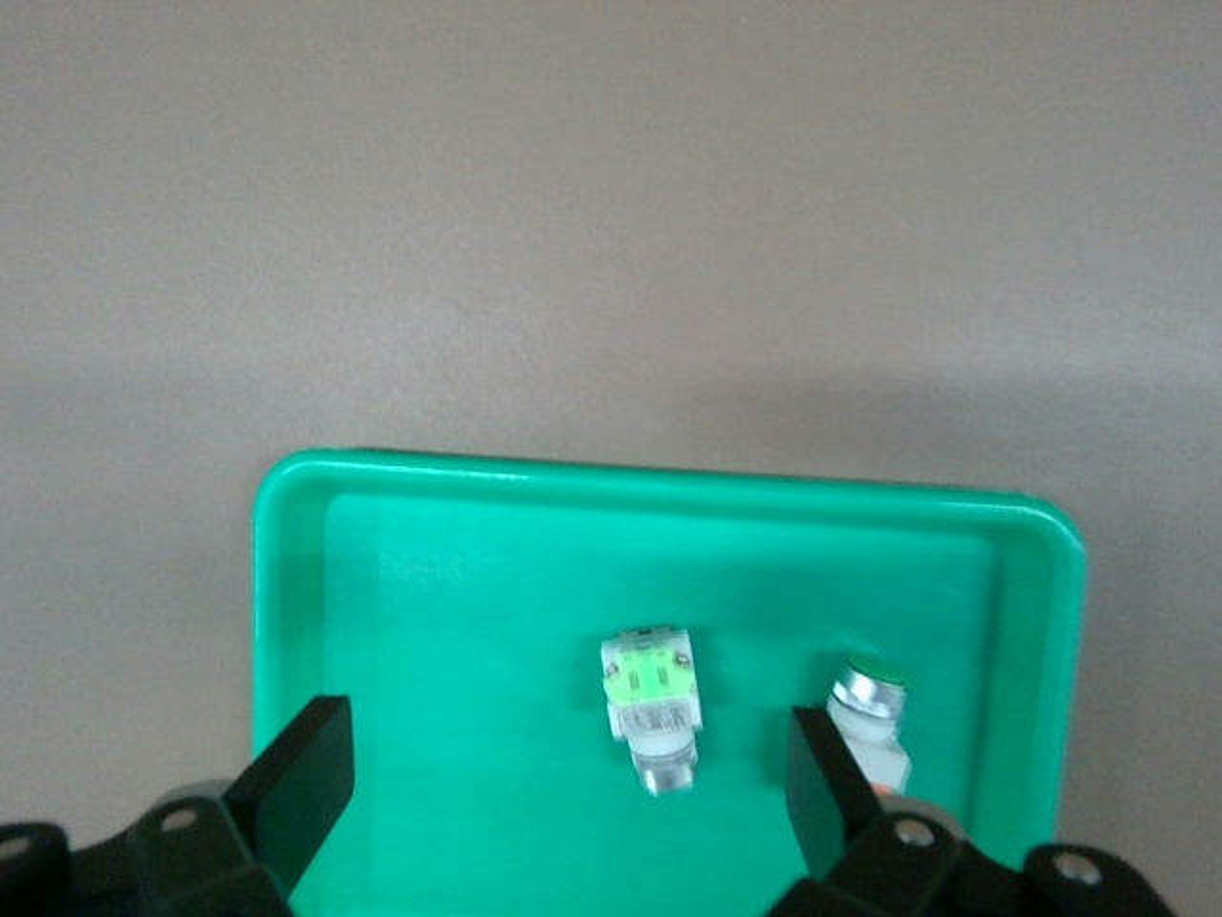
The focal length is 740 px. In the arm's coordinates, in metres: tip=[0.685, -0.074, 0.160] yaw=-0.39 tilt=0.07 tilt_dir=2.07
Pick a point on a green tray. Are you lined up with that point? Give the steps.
Green tray: at (447, 591)
Where the gripper would land: (614, 593)
Error right in the image ≈ -0.074 m
Error up in the image ≈ 0.002 m
Image right, in the arm's axes = (cos(yaw), sin(yaw)) = (cos(-0.39), sin(-0.39)) = (0.925, -0.380)
Image up, in the arm's axes = (-sin(yaw), cos(yaw)) = (0.380, 0.925)
Move = error right · image right + error up · image up = -0.074 · (0.925, -0.380) + 0.002 · (0.380, 0.925) = (-0.068, 0.030) m
New position = tip + move = (0.685, -0.074) + (-0.068, 0.030) = (0.617, -0.044) m
Length of the move = √((-0.068)² + 0.030²) = 0.074 m
Lined up (within 0.02 m)? 0.074 ≥ 0.02, so no
